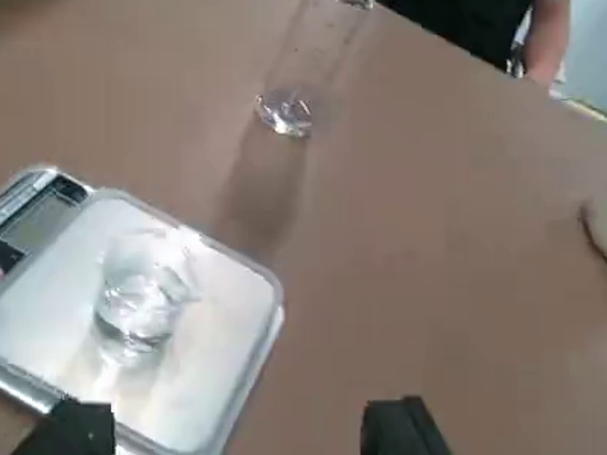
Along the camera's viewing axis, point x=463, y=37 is 1308 mm out.
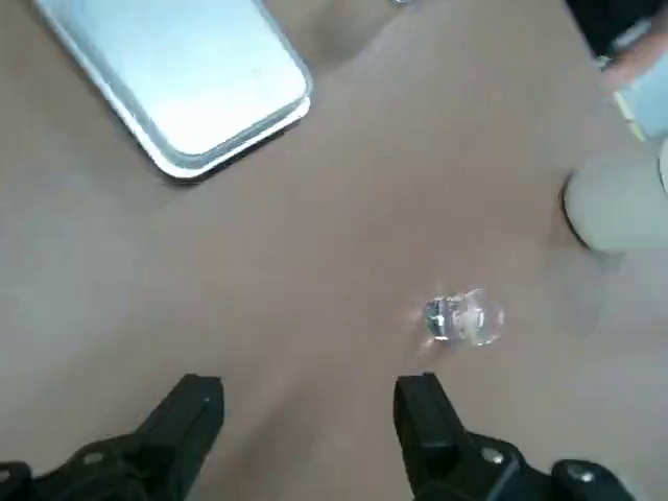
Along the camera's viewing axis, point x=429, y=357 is 404 mm out.
